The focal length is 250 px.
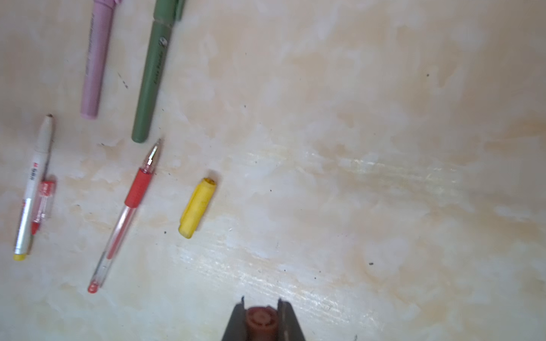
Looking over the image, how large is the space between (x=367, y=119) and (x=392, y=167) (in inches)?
1.20

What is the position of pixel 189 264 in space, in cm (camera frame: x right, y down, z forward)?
(-6.4, 6.7, 19.1)

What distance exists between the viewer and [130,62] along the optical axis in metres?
0.189

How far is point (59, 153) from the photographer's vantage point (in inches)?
8.28

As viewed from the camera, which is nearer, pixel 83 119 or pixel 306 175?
pixel 306 175

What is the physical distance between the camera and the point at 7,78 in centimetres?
21.6

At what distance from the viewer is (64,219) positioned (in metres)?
0.214

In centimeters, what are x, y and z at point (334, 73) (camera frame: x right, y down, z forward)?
(3.8, -5.6, 15.9)

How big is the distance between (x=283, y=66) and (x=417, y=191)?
0.109 meters

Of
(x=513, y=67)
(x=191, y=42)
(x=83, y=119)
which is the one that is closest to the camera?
(x=513, y=67)

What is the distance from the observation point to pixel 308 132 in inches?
6.50

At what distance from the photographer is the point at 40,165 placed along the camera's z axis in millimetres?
208

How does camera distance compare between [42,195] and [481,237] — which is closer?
[481,237]

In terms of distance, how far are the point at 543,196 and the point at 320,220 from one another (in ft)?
0.384

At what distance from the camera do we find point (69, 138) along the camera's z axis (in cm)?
20.7

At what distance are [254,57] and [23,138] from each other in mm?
222

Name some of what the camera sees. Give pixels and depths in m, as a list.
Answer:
- capped lilac-pink pen (97, 46): 0.184 m
- short brown plastic cap (260, 322): 0.077 m
- stubby yellow cap (197, 206): 0.175 m
- capped dark green pen (155, 65): 0.175 m
- white yellow-ended pen (31, 190): 0.211 m
- uncapped red gel pen (124, 214): 0.195 m

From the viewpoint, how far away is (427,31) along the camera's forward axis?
0.147m
